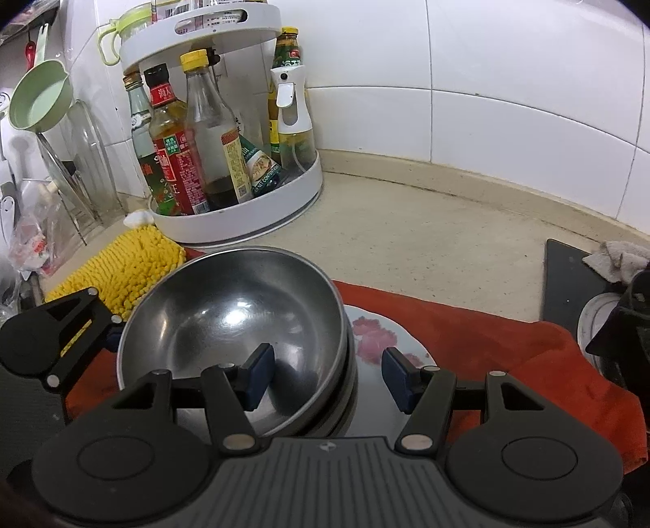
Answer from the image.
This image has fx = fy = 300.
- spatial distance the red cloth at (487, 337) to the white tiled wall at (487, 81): 35 centimetres.
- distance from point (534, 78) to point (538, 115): 5 centimetres.
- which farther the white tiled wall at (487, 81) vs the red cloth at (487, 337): The white tiled wall.
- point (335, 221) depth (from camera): 42 centimetres.
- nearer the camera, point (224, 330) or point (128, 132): Point (224, 330).
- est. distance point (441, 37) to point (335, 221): 32 centimetres.
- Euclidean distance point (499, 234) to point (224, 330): 36 centimetres.
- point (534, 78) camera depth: 27 centimetres.
